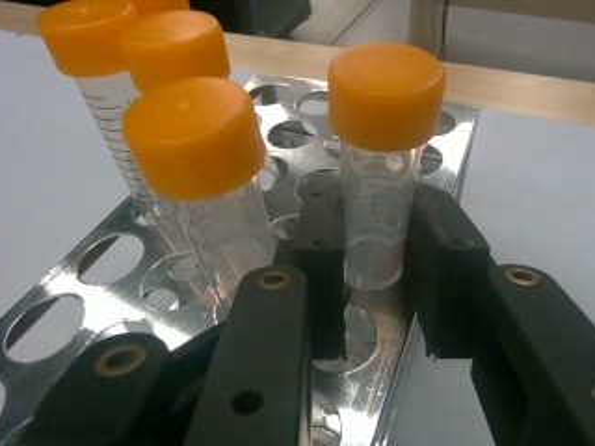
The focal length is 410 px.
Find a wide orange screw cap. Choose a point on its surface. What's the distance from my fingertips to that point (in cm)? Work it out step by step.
Where the fingertips would meet: at (377, 246), depth ≈ 11.2 cm
Wide orange screw cap: at (171, 41), depth ≈ 8.0 cm
Ahead = object depth − fingertip depth = 8.0 − 11.2 = -3.2 cm
Right of the fingertips ≈ -4.3 cm
Down from the fingertips ≈ -4.3 cm
Straight-line distance = √(ahead² + right² + down²) = √((-3.2)² + (-4.3)² + (-4.3)²) = 6.9 cm
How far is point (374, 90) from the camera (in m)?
0.061
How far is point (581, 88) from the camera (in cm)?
33.9
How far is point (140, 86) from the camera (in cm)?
8.6
